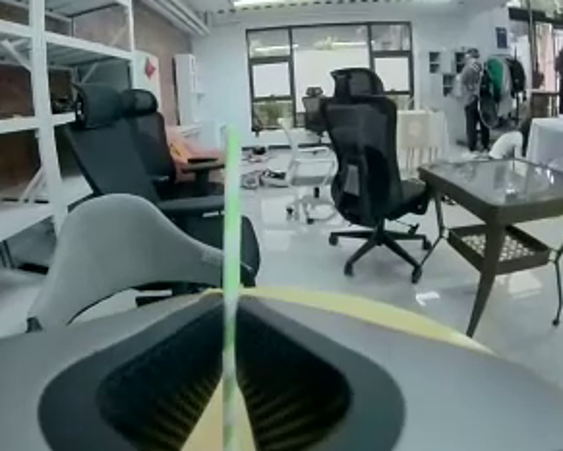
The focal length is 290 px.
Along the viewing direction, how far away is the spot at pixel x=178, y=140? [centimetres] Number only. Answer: 214.6
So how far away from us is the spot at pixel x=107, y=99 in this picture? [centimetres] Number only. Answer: 87.2
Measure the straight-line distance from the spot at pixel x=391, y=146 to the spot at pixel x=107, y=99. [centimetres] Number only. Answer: 121.0
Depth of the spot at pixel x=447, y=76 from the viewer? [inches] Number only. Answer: 158.3
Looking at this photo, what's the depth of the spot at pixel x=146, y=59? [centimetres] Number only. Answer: 187.3
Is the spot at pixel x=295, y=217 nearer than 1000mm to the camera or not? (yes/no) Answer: no
